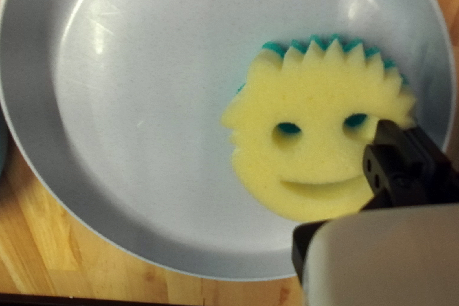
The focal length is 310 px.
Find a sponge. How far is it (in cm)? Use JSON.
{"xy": [312, 159], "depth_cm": 16.0}
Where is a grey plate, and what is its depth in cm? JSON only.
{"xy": [141, 144], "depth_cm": 20.4}
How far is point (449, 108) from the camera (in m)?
0.167
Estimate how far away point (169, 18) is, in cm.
16.4
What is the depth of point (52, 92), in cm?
18.4
